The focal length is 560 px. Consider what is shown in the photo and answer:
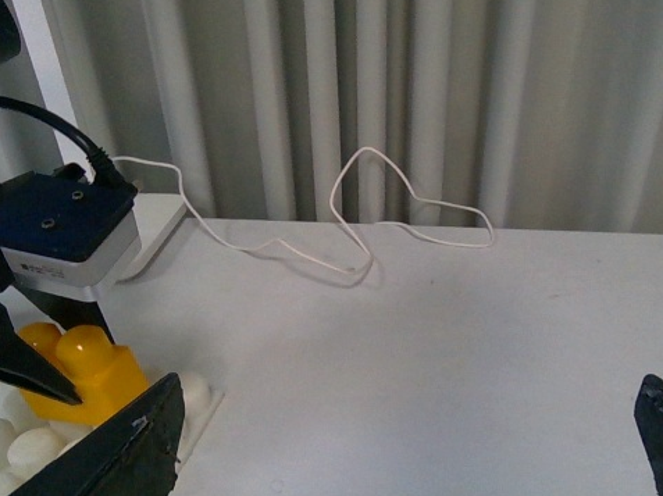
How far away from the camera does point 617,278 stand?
0.474 meters

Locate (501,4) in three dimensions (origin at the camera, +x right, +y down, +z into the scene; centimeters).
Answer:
(15.4, -22.1, 50.1)

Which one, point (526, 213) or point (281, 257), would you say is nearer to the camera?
point (281, 257)

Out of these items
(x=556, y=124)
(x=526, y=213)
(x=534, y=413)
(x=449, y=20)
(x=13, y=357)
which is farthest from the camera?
(x=526, y=213)

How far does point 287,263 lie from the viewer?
51.7cm

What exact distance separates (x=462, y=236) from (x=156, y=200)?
1.067ft

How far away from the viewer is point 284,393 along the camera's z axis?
0.371 meters

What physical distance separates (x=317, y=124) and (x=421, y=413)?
0.319m

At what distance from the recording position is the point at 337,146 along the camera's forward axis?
0.569 m

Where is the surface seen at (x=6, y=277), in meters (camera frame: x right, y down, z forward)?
(-0.146, 0.013, 0.252)

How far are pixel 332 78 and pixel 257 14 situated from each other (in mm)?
90

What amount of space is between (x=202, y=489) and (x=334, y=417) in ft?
0.296

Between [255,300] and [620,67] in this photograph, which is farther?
[620,67]

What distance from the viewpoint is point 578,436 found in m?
0.328

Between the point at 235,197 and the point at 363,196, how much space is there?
16.0 cm

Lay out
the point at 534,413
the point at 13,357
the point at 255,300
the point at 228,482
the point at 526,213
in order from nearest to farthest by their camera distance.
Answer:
the point at 13,357, the point at 228,482, the point at 534,413, the point at 255,300, the point at 526,213

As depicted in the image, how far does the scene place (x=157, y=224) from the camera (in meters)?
0.556

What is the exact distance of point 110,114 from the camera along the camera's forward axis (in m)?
0.611

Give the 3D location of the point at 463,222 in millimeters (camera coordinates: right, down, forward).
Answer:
(142, -27, 593)

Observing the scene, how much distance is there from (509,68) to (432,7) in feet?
0.299

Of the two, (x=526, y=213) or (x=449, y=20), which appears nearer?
(x=449, y=20)

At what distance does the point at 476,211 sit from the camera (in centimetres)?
57.9

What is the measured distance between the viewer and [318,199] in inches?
23.54
